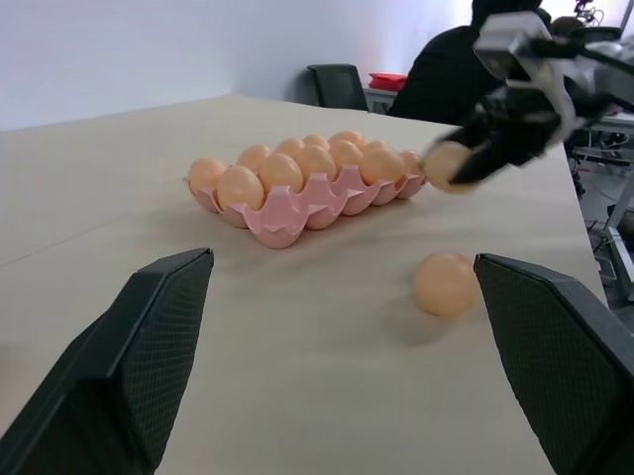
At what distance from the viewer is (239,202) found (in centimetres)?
29.9

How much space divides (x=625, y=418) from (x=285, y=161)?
0.30 meters

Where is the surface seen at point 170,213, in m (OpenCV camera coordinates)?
(-0.133, -0.024, 0.357)

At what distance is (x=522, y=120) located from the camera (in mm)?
300

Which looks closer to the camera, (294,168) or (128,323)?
(128,323)

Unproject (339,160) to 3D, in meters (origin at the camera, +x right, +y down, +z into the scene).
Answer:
(0.022, -0.073, 0.363)

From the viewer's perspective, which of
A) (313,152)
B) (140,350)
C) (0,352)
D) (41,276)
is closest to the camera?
(140,350)

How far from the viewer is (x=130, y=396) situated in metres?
0.06

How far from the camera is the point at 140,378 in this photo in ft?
0.21

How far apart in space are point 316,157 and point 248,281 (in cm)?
14.1

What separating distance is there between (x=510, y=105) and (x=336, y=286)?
19.9 centimetres

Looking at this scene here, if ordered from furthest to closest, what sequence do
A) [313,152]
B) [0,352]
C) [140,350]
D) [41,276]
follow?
1. [313,152]
2. [41,276]
3. [0,352]
4. [140,350]

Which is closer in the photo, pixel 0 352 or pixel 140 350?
pixel 140 350

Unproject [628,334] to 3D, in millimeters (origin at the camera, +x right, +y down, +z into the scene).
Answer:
(51, 16, 63)

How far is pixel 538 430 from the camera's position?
2.92 inches

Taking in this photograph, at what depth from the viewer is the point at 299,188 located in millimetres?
328

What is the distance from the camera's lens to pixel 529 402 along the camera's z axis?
77mm

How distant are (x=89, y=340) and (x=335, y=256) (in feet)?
0.78

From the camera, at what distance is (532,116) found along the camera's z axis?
294 millimetres

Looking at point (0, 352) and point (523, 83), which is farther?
point (523, 83)

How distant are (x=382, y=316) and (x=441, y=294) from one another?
3.6cm

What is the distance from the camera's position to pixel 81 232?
0.31m

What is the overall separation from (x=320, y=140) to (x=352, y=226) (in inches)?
4.02
